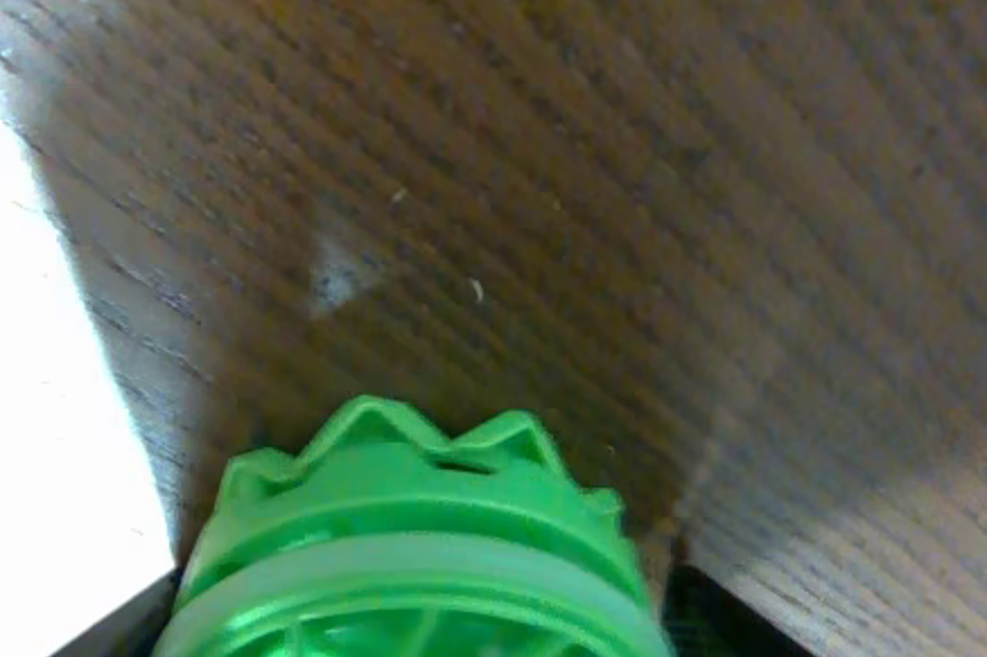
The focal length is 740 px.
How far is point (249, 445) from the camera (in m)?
0.08
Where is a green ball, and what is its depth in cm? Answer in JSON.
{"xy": [414, 597], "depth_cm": 6.4}
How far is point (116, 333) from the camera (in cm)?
7.4
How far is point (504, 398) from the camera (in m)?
0.08
